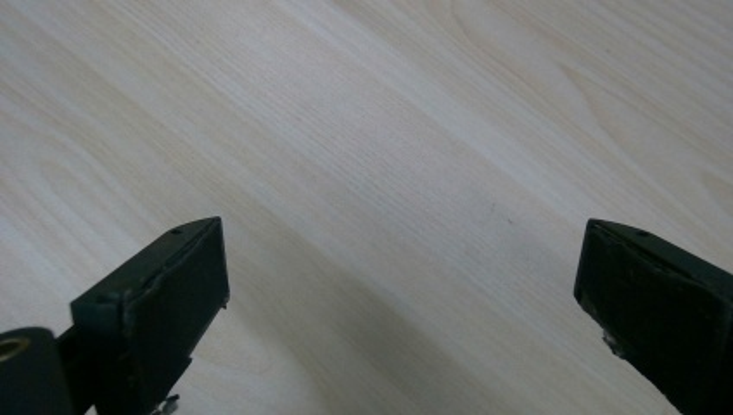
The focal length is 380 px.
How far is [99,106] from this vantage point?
16.9cm

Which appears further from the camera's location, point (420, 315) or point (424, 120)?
point (424, 120)

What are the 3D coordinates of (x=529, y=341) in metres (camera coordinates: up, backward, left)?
(-0.056, -0.157, -0.069)

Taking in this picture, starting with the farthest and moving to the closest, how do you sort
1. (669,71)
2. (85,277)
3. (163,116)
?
(669,71) > (163,116) > (85,277)

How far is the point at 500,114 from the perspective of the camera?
183 mm

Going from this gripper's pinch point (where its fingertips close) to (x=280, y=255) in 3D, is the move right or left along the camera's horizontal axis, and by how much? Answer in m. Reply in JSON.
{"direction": "left", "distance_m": 0.044}

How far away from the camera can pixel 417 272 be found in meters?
0.160

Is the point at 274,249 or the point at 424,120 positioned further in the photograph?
the point at 424,120

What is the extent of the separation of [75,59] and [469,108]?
0.615 ft

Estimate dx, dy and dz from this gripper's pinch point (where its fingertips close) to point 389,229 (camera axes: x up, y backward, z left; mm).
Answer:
(-3, -52, -2)

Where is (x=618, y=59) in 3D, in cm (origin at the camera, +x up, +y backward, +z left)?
(7.8, -19.8, -13.4)

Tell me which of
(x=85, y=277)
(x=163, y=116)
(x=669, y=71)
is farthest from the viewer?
(x=669, y=71)

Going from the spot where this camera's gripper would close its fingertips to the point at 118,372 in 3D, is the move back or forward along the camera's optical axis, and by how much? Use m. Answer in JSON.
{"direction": "back", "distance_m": 0.054}

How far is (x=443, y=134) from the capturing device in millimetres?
178

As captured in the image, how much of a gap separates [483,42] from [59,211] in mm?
211

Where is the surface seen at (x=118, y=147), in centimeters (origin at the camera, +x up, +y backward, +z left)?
(2.6, -16.5, 10.9)

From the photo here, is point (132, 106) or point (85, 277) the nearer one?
point (85, 277)

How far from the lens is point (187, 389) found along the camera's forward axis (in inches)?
5.60

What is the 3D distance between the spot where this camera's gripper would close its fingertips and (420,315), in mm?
60

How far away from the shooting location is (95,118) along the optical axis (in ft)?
0.549

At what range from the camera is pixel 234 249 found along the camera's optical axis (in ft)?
0.515

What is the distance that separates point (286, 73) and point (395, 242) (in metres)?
0.096

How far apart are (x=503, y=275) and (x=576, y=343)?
0.133ft

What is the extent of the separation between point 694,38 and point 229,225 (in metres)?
0.262

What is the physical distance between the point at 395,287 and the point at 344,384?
0.140 feet

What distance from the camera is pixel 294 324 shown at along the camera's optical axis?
0.151 meters

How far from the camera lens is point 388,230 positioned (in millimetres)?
164
